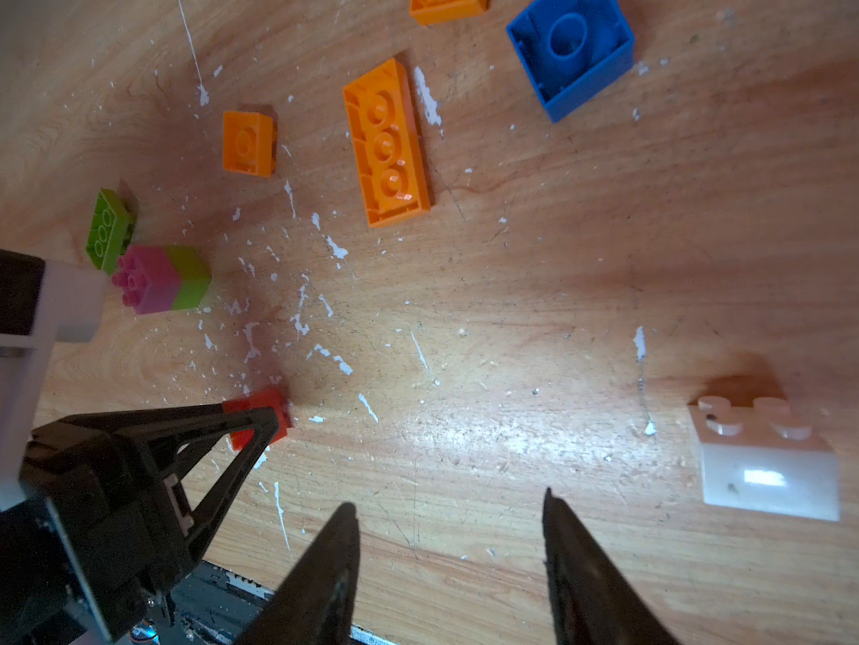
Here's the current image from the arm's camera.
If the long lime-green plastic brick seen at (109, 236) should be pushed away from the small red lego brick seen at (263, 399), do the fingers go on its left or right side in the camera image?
right
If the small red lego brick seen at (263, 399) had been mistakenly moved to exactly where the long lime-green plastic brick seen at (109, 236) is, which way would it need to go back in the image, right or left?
right
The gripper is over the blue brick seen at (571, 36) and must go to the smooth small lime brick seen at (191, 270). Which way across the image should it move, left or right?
left
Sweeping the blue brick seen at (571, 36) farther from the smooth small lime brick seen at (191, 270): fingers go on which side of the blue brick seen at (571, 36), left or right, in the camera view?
left
